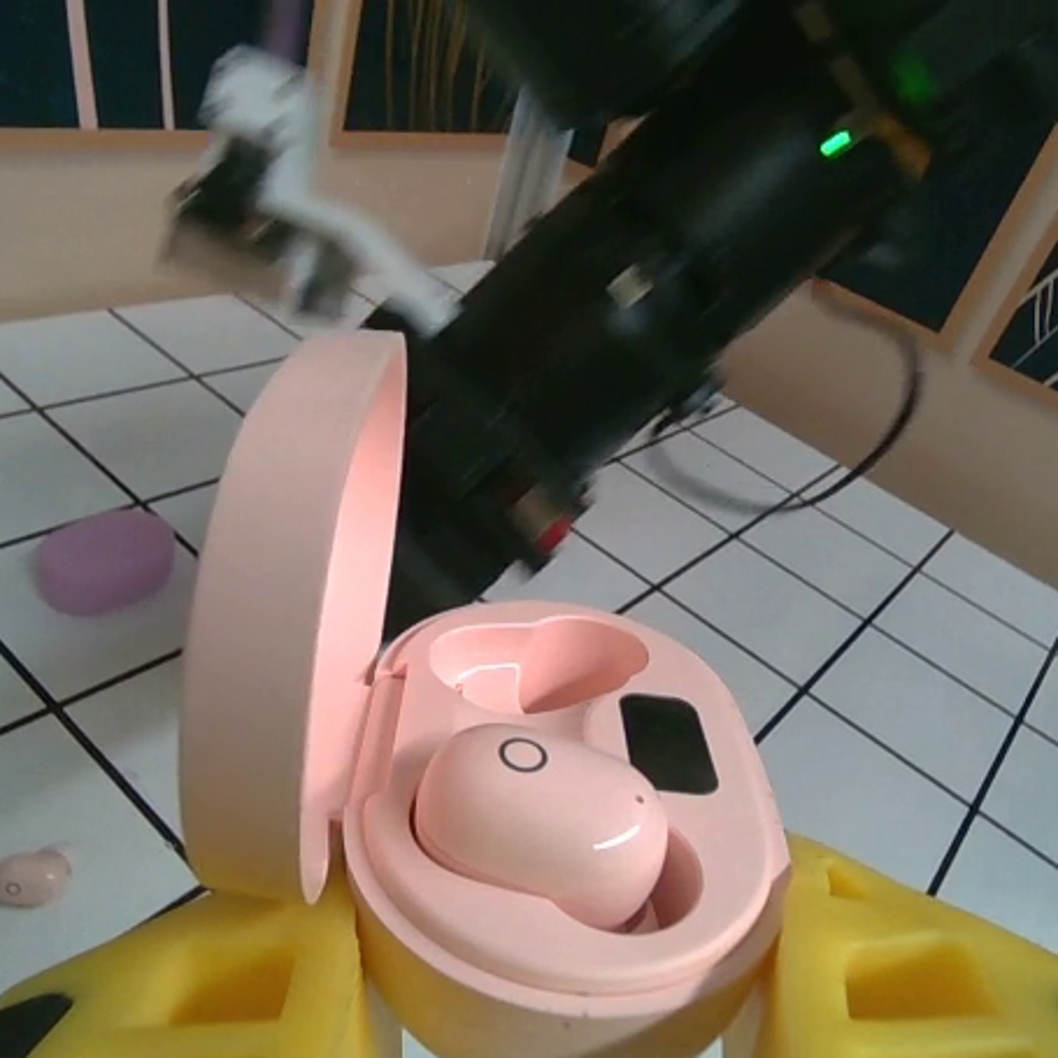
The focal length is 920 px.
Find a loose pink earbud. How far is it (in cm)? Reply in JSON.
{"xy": [29, 877], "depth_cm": 29.8}
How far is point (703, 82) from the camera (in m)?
0.21
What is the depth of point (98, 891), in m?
0.30
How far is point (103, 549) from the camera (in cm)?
40.1
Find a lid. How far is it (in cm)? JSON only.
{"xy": [298, 605], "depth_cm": 6.1}
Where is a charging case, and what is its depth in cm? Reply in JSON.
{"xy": [577, 931], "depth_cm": 6.9}
